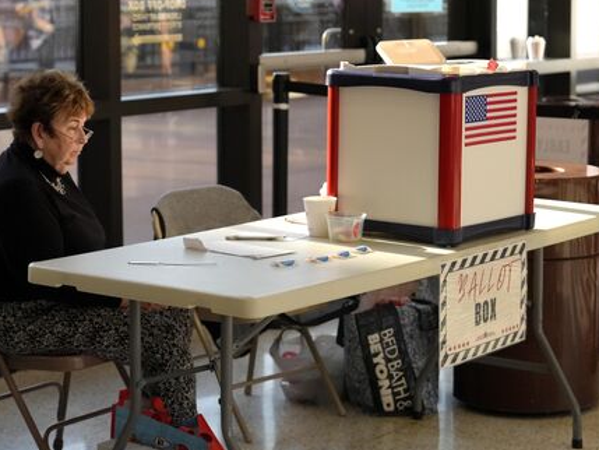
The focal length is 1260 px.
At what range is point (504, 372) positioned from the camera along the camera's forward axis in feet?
13.7

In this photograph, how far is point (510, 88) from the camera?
3437 mm

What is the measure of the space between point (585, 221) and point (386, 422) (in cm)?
101

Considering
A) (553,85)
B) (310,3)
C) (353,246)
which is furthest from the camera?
(553,85)

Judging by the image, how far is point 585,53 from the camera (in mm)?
7727

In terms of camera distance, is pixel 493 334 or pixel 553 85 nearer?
pixel 493 334

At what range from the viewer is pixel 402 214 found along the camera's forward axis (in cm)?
332

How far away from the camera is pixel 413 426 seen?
415 centimetres

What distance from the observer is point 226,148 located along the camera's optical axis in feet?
19.0

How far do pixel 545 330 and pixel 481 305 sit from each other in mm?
752

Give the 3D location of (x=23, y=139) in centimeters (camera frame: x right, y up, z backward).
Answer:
(-74, 23, -342)

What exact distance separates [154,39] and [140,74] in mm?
183

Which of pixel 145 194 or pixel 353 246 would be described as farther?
pixel 145 194

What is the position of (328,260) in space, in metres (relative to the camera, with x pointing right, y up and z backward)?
(0.07, -0.09, -3.08)

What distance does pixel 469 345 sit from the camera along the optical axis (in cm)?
351

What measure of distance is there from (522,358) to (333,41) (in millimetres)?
2565

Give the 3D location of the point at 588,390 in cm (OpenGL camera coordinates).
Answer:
(99, -57, -429)

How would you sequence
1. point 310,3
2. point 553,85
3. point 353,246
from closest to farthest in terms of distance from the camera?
1. point 353,246
2. point 310,3
3. point 553,85

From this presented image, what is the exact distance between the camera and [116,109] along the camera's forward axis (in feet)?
16.6

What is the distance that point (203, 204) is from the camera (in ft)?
13.2

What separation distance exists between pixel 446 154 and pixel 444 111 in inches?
4.3

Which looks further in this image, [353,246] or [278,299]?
[353,246]

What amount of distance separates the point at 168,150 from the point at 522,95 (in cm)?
251
